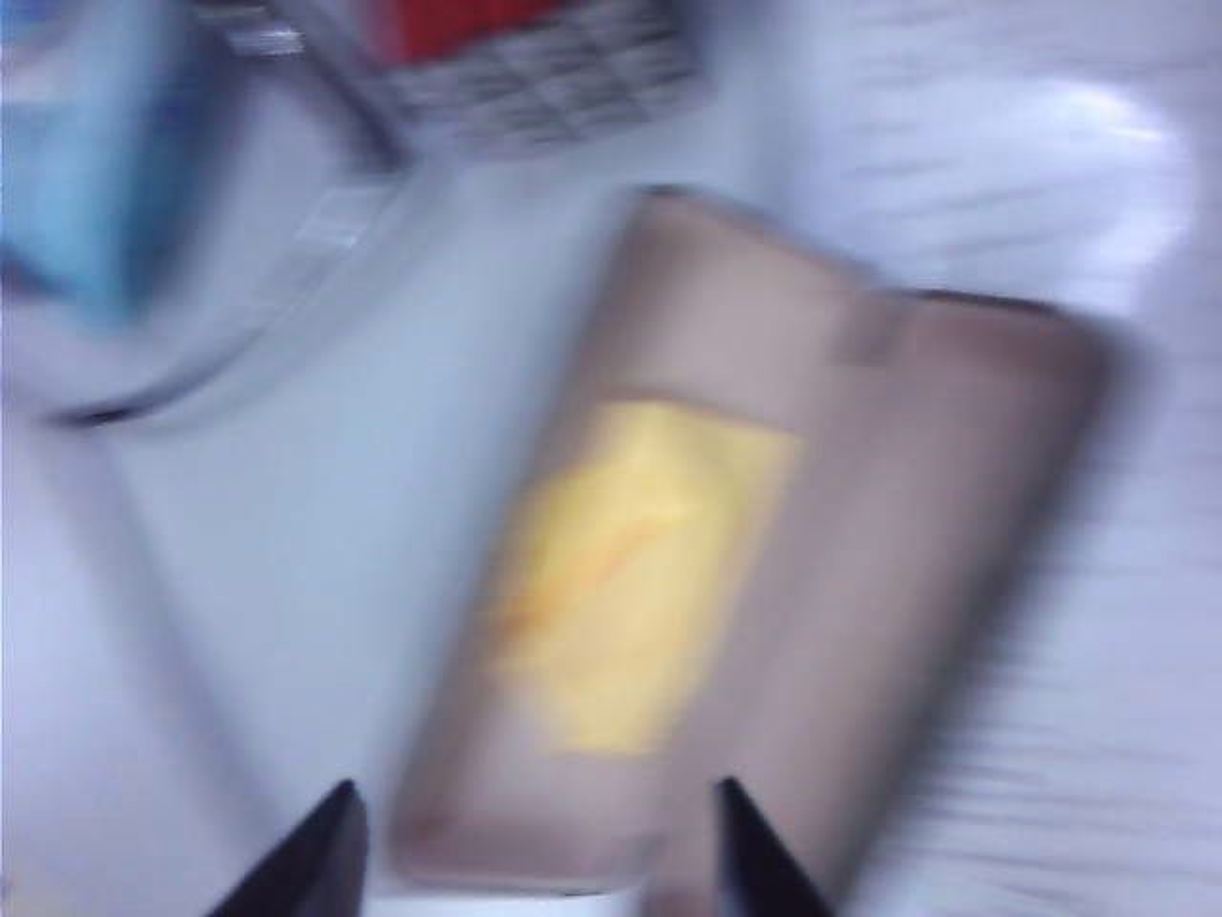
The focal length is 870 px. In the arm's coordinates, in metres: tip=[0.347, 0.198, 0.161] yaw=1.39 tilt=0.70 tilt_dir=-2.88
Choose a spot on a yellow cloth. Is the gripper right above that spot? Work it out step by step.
Yellow cloth: at (631, 575)
Going straight down, the gripper lands at: (763, 647)
Gap right in the picture ≈ -0.031 m
Gap up in the picture ≈ 0.017 m
Picture right, in the arm's axes = (cos(yaw), sin(yaw)) = (cos(1.39), sin(1.39)) = (0.180, 0.984)
Picture up, in the arm's axes = (-sin(yaw), cos(yaw)) = (-0.984, 0.180)
Move = gap right × picture right + gap up × picture up = -0.031 × (0.180, 0.984) + 0.017 × (-0.984, 0.180) = (-0.022, -0.027) m
New position = tip + move = (0.347, 0.198) + (-0.022, -0.027) = (0.325, 0.171) m
Distance to move = √((-0.022)² + (-0.027)²) = 0.035 m
Lined up (within 0.02 m)? 0.035 ≥ 0.02, so no
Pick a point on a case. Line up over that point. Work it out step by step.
Case: at (764, 554)
Going straight down, the gripper lands at: (763, 647)
Gap right in the picture ≈ 0.000 m
Gap up in the picture ≈ 0.022 m
Picture right, in the arm's axes = (cos(yaw), sin(yaw)) = (cos(1.39), sin(1.39)) = (0.180, 0.984)
Picture up, in the arm's axes = (-sin(yaw), cos(yaw)) = (-0.984, 0.180)
Move = gap right × picture right + gap up × picture up = 0.000 × (0.180, 0.984) + 0.022 × (-0.984, 0.180) = (-0.022, 0.004) m
New position = tip + move = (0.347, 0.198) + (-0.022, 0.004) = (0.325, 0.202) m
Distance to move = √((-0.022)² + 0.004²) = 0.022 m
Already lined up (within 0.02 m)? 0.022 ≥ 0.02, so no
